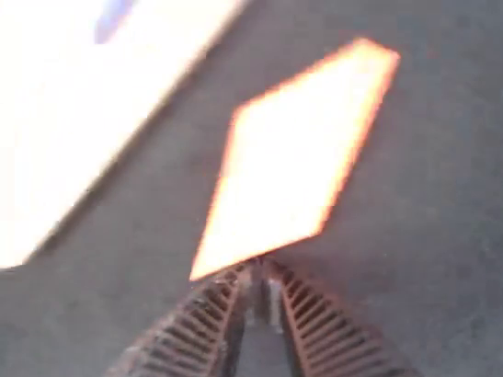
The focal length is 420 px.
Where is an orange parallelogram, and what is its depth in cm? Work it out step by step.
Pixel: (297, 137)
Edges: (228, 136), (341, 187)
Apparent span = sqrt((341 - 228)^2 + (187 - 136)^2) = 124 px
Real span: about 3.3 cm
Distance from the camera = focal length * real span / apparent span = 420 * 3.3 / 124 = 11.2 cm
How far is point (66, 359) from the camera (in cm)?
13.2
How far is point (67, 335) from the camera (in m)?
0.13
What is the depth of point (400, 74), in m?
0.10
